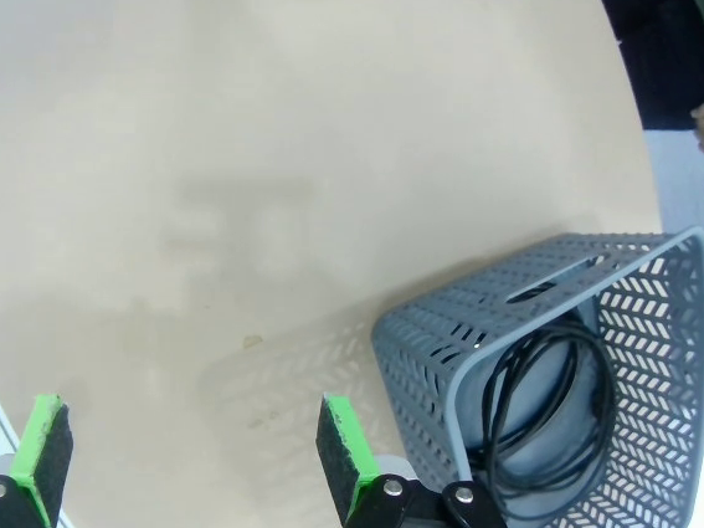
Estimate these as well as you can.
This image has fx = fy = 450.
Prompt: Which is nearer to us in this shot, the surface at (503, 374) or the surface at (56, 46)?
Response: The surface at (56, 46)

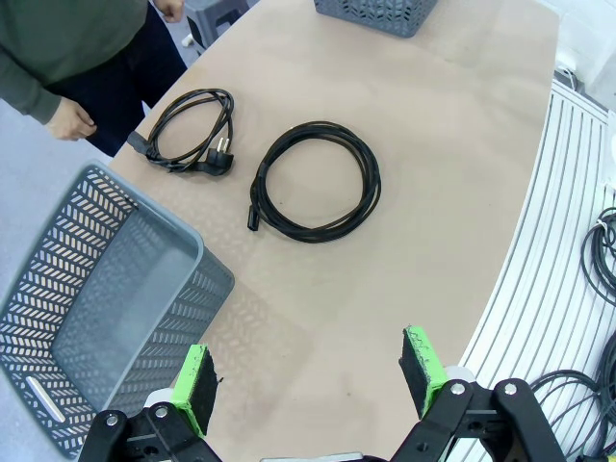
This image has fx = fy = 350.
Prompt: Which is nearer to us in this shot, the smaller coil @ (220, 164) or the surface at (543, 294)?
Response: The smaller coil @ (220, 164)

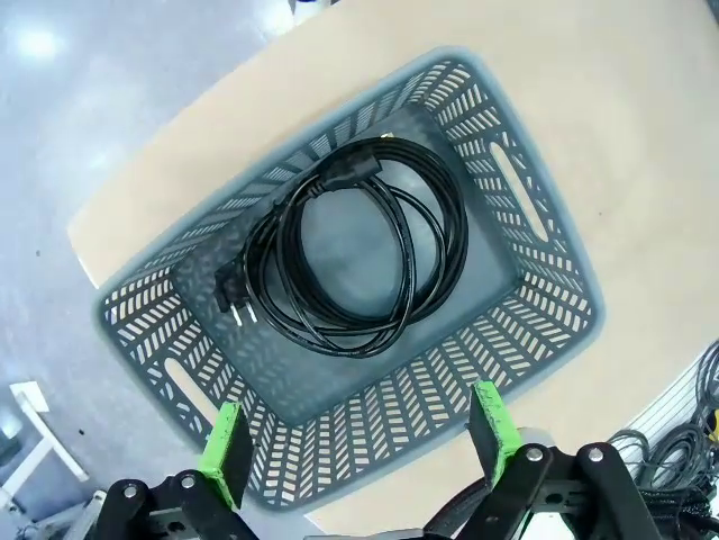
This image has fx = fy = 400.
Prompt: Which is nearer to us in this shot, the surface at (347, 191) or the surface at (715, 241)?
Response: The surface at (347, 191)

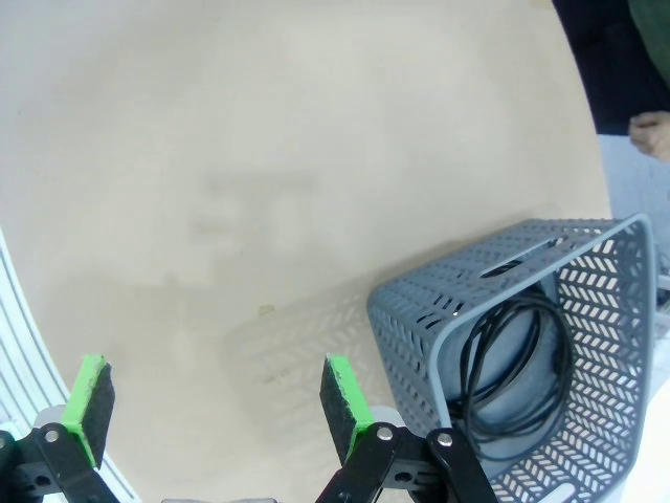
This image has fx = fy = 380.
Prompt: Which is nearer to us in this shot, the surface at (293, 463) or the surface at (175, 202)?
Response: The surface at (175, 202)

